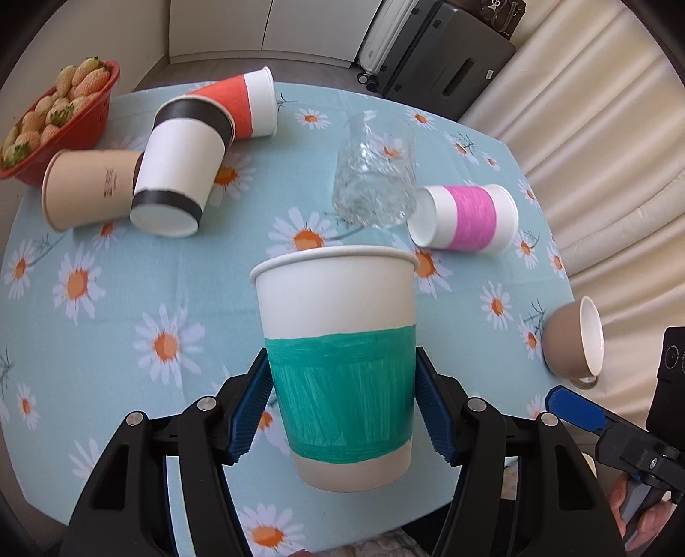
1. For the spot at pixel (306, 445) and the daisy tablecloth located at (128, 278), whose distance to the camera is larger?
The daisy tablecloth located at (128, 278).
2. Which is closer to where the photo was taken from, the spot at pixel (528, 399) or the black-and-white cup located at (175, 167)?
The black-and-white cup located at (175, 167).
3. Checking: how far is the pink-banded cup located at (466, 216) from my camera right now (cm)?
Approximately 20 centimeters.
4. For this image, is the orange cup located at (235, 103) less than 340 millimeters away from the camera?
Yep.
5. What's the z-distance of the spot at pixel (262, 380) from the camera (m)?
Approximately 0.10 meters.
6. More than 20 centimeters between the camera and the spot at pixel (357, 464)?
Nope.
